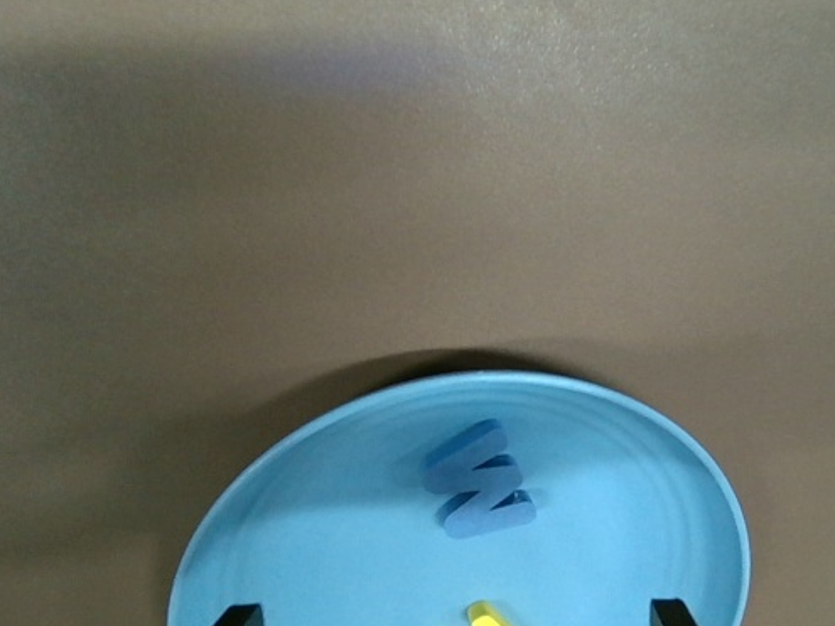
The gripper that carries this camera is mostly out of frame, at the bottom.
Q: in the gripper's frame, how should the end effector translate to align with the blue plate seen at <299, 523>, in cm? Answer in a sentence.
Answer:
Move 6 cm left and 0 cm up to align with the blue plate seen at <299, 523>.
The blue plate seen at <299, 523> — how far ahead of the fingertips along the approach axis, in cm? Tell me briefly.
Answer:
5 cm more.
